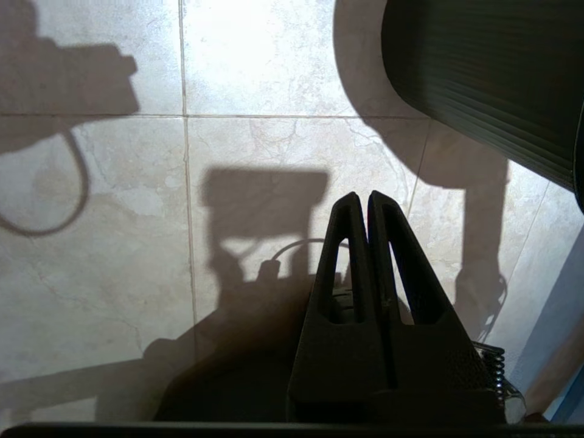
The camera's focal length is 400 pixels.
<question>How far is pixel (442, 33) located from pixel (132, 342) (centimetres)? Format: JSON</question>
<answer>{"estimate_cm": 47.4}</answer>
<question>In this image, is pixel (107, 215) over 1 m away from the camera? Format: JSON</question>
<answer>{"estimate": false}</answer>
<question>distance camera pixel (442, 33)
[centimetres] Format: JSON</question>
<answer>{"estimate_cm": 32.8}</answer>
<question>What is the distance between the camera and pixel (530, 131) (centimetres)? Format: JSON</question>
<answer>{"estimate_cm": 26.6}</answer>
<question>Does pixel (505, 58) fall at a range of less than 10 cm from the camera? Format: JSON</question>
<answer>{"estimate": false}</answer>
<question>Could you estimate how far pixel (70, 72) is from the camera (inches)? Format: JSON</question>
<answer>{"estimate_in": 13.5}</answer>
